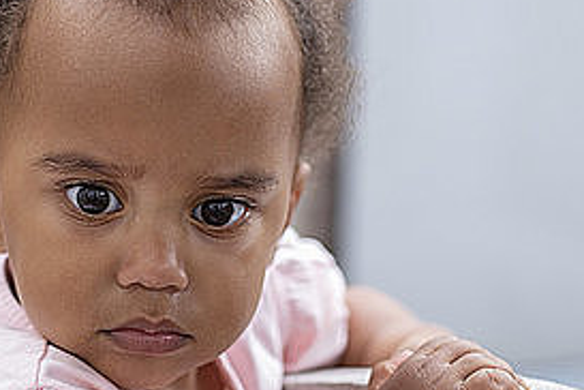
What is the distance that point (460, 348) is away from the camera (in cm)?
72

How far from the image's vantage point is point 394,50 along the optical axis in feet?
7.62

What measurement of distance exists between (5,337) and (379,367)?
0.20 meters

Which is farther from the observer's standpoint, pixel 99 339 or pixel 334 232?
pixel 334 232

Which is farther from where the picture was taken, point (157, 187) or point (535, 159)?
point (535, 159)

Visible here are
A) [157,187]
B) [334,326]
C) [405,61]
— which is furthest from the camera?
[405,61]

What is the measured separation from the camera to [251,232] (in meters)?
0.76

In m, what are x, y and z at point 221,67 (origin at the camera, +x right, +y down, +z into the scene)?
(-0.03, -0.06, 0.72)

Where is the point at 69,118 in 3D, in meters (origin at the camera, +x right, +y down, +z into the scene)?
(-0.10, -0.04, 0.72)

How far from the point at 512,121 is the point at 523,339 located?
0.36 m

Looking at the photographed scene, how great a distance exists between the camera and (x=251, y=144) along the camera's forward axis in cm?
74

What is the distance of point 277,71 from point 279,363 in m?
0.24

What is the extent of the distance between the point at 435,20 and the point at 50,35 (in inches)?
64.9

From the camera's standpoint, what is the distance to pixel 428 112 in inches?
93.1

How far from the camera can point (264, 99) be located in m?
0.74

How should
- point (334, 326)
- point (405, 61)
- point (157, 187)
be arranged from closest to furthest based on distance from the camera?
point (157, 187), point (334, 326), point (405, 61)

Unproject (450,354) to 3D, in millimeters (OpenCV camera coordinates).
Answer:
(73, 74, 711)

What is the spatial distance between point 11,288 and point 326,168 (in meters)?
1.48

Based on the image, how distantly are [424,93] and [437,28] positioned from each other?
0.10 m

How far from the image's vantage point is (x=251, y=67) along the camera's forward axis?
74cm

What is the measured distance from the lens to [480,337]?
248 cm

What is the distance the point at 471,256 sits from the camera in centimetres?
244

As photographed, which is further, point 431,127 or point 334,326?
point 431,127
